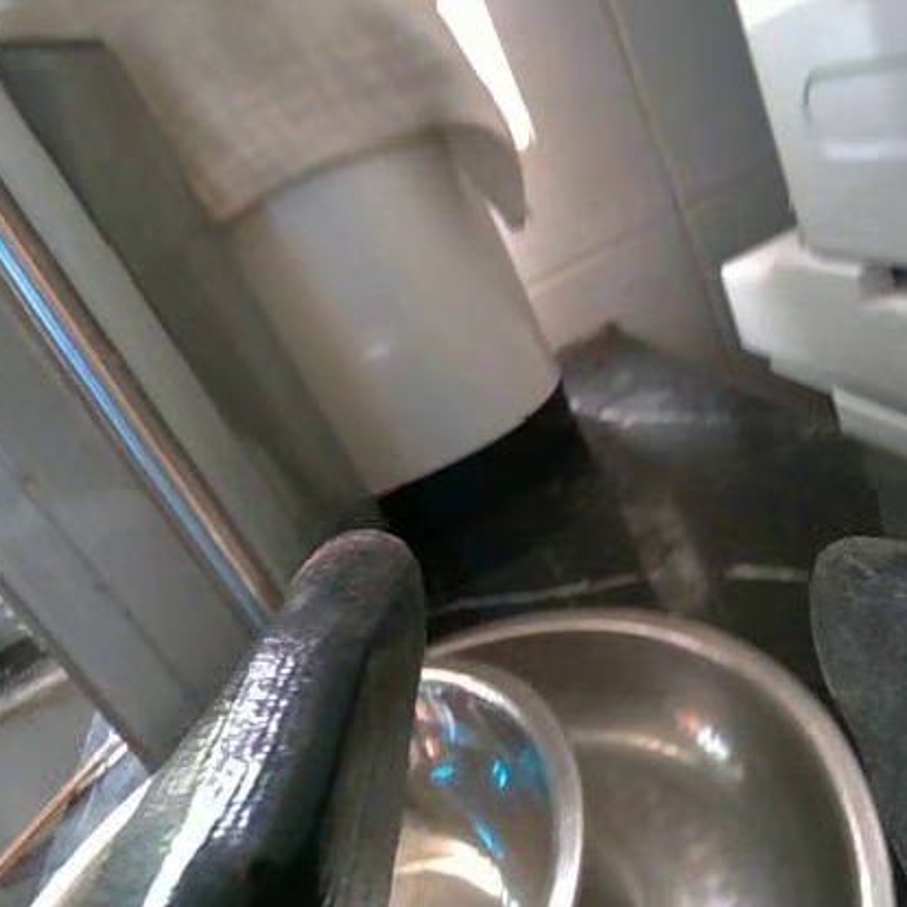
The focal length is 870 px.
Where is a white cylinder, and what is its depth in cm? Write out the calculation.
Position in the image: (377, 263)
Endpoints: (330, 170), (471, 451)
Size in the image = sqrt((471 - 330)^2 + (451 - 170)^2) = 314 px
Actual size: about 13.5 cm
Depth = focal length * actual size / size in the image = 870 * 13.5 / 314 = 37.4 cm
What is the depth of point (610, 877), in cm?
20.8
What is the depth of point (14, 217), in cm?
24.1
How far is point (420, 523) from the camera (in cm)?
42.0
